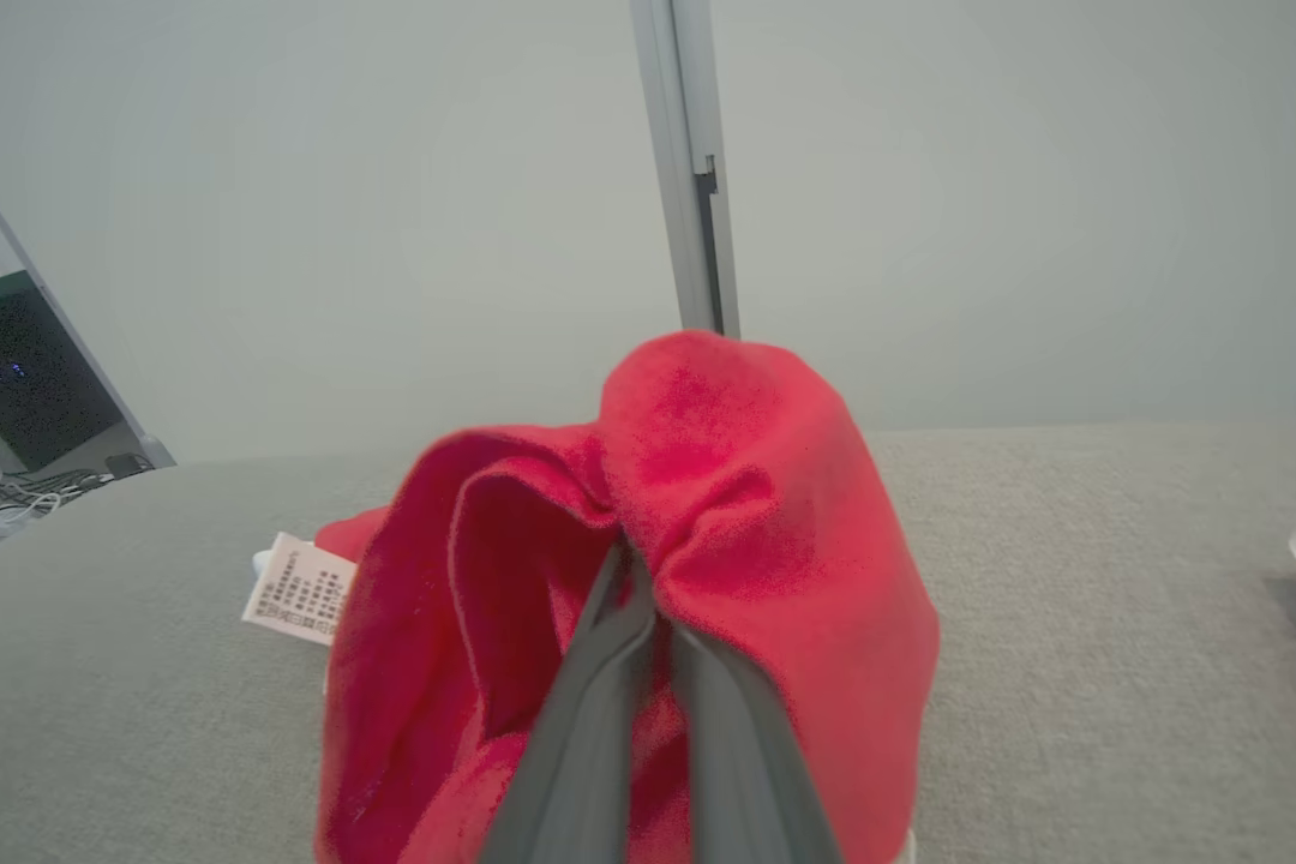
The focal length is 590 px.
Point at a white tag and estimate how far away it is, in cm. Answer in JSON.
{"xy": [307, 577], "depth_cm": 23.5}
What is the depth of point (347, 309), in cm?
77.8
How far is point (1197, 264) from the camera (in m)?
0.52
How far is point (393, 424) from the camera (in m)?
0.87
